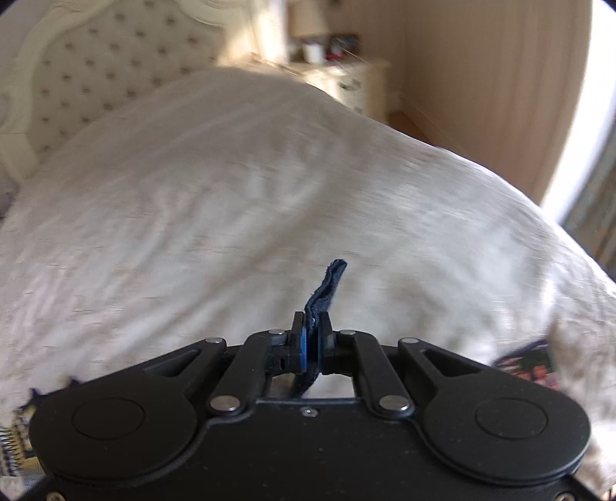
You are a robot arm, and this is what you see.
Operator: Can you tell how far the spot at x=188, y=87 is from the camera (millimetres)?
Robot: 1040 mm
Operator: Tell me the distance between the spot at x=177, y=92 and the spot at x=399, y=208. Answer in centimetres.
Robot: 116.9 cm
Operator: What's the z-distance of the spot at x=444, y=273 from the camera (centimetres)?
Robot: 27.7 cm
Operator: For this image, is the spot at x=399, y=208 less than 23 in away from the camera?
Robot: yes
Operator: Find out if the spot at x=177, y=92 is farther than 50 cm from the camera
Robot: yes
